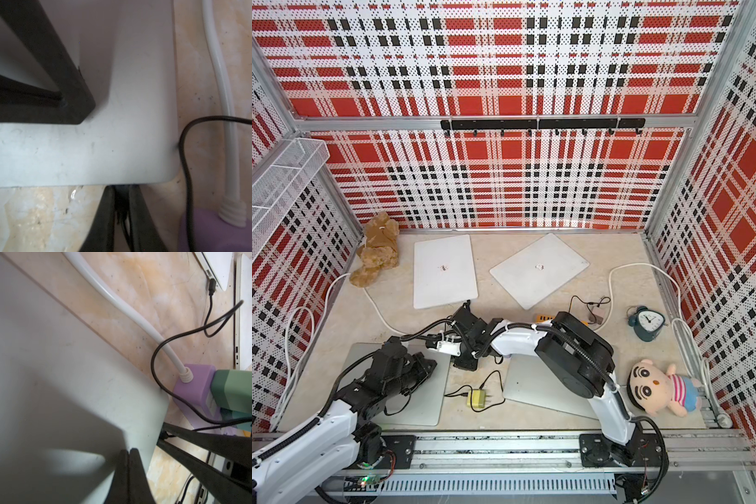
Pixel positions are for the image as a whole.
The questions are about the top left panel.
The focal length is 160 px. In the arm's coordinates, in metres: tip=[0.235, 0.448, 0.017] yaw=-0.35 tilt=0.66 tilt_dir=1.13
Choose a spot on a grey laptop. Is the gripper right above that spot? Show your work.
Grey laptop: pixel (40, 154)
Where the gripper would land: (121, 199)
Gap right in the picture ~ -0.048 m
Gap up in the picture ~ 0.025 m
Picture right, in the arm's axes = (cos(yaw), sin(yaw)) = (cos(-0.35), sin(-0.35)) = (0.939, -0.343)
Picture up, in the arm's axes = (-sin(yaw), cos(yaw)) = (0.343, 0.939)
Move = gap right * picture right + gap up * picture up = -0.048 * (0.939, -0.343) + 0.025 * (0.343, 0.939) = (-0.036, 0.040) m
New position = tip + move = (0.235, 0.448) + (-0.036, 0.040) = (0.199, 0.488) m
Distance to move = sqrt((-0.036)**2 + 0.040**2) = 0.054 m
Lined up (within 0.02 m)? 0.054 >= 0.02, so no
